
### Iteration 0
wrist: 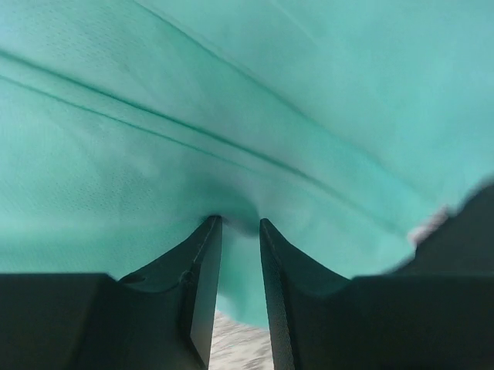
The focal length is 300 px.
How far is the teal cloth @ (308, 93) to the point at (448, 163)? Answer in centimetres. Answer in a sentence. The distance of the teal cloth @ (308, 93) from the point at (448, 163) is about 10.0 cm.
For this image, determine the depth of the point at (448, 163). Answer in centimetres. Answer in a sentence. The range from the camera to the point at (448, 163) is 17.2 cm.
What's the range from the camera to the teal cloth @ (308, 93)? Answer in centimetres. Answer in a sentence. From the viewpoint of this photo, the teal cloth @ (308, 93) is 13.4 cm away.

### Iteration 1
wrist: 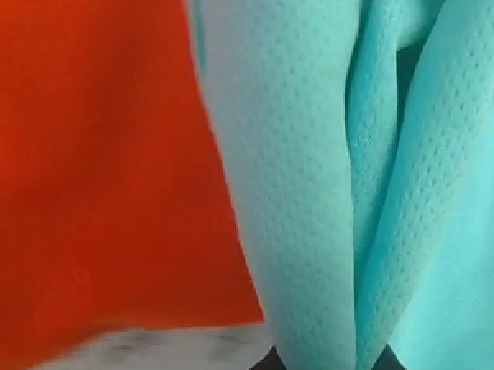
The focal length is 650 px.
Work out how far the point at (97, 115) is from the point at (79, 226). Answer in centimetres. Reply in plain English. Straight-line distance, the point at (97, 115) to the point at (79, 226): 3.2 cm.
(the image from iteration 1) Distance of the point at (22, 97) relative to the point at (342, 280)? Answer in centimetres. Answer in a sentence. The 3D distance between the point at (342, 280) and the point at (22, 97) comes to 13.1 cm.
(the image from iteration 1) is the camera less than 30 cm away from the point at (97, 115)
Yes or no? Yes.
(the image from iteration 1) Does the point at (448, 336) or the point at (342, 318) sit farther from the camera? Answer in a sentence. Of the point at (448, 336) and the point at (342, 318), the more distant from the viewpoint is the point at (448, 336).
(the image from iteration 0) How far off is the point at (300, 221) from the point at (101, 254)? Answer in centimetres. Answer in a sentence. The Euclidean distance from the point at (101, 254) to the point at (300, 221) measures 11.1 cm.
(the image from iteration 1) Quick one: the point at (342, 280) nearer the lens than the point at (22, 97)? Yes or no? Yes.
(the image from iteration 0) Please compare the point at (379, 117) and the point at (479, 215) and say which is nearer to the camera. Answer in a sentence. Weighing the point at (379, 117) against the point at (479, 215) for camera distance, the nearer is the point at (379, 117).
